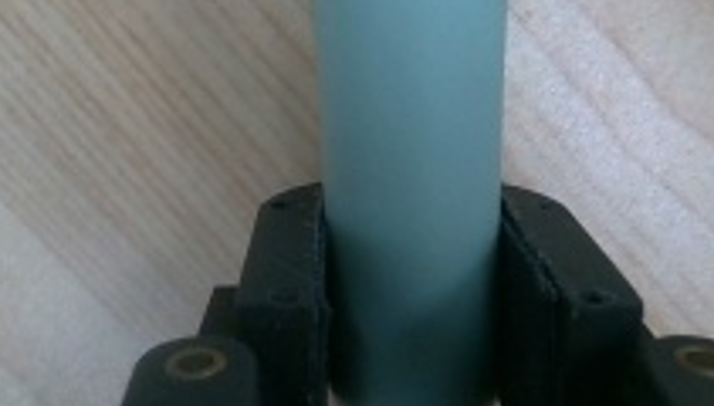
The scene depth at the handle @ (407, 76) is 7.4 centimeters.
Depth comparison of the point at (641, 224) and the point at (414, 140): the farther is the point at (641, 224).
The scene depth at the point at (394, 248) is 8.0 centimeters.
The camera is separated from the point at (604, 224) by 10.6 centimeters.
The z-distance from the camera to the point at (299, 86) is 10.3 centimeters.
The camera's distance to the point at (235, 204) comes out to 10.6 centimeters.
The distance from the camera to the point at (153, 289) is 10.9 centimeters.
